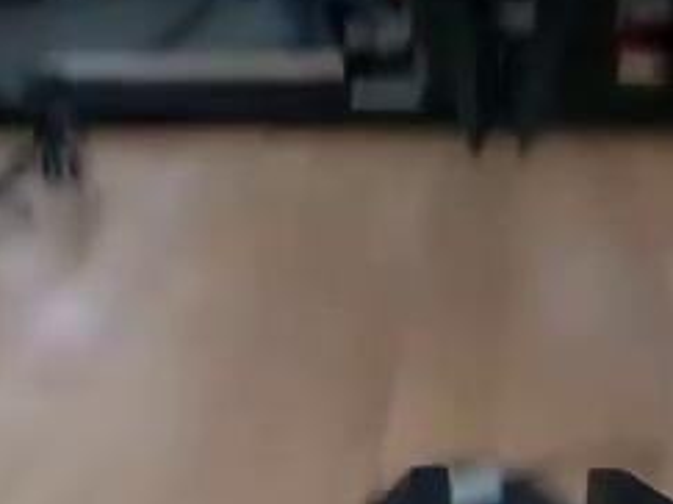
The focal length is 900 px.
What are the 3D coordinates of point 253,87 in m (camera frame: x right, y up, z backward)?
(-0.059, 0.120, -0.694)

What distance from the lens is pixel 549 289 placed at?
1.410ft

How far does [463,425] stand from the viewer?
341 mm

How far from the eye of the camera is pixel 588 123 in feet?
2.045

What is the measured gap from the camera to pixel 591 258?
0.456 meters

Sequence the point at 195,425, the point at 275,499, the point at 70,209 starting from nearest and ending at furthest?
the point at 275,499 → the point at 195,425 → the point at 70,209

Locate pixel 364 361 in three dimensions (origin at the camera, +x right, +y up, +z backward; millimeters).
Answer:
(13, -48, -387)

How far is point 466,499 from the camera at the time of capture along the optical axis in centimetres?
25.9

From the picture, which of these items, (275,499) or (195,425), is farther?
(195,425)

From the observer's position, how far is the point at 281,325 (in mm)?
419

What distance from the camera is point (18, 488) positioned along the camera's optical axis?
331 millimetres

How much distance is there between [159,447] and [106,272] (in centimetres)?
15.9

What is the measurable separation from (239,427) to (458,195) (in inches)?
9.47

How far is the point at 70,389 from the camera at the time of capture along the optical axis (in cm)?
38.6

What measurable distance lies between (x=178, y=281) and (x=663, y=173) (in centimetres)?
30.2

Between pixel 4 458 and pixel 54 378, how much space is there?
0.053 m

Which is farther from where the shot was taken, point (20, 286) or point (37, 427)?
point (20, 286)

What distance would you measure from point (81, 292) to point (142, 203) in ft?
0.348

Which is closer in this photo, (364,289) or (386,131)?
(364,289)

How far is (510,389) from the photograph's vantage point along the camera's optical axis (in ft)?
1.185

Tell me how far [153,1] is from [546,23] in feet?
12.872

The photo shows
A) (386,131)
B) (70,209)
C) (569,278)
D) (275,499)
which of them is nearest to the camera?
(275,499)

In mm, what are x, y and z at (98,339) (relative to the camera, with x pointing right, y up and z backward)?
(-107, -41, -421)
